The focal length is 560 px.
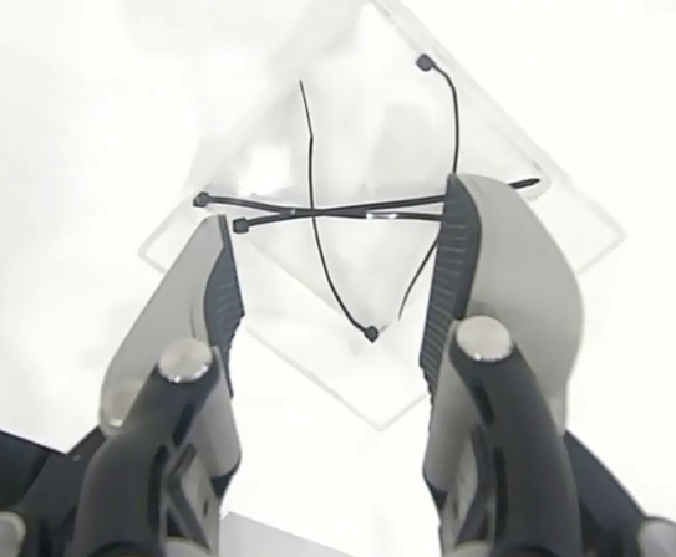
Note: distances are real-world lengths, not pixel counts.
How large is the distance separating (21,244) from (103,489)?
0.507 ft

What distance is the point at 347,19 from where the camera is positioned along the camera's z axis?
15.7cm

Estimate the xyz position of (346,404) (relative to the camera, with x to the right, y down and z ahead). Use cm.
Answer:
(0.3, 4.9, 23.2)

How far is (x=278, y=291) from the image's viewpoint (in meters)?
0.205

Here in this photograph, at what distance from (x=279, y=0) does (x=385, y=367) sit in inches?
5.46

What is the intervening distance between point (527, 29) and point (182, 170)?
0.118 meters

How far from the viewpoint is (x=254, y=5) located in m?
0.155

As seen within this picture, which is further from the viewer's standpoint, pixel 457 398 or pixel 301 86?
pixel 301 86

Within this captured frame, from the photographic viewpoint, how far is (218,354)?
0.101m

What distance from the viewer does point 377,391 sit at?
0.751 feet

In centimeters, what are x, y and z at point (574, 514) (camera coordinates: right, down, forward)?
(2.8, 2.8, 7.0)

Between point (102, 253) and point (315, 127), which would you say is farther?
point (102, 253)

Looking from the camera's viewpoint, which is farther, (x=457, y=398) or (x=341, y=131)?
(x=341, y=131)

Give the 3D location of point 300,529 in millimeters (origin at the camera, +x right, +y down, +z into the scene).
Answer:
(-17, 112, 268)

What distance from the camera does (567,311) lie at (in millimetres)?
92

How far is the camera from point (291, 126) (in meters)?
0.174

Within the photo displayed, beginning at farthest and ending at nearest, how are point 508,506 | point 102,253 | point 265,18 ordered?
point 102,253 > point 265,18 > point 508,506

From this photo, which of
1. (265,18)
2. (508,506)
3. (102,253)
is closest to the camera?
(508,506)

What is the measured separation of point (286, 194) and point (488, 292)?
0.107 metres

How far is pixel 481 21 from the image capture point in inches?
6.19

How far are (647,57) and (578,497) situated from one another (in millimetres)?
142

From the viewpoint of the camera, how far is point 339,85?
167 mm

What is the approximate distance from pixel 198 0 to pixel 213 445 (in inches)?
5.07
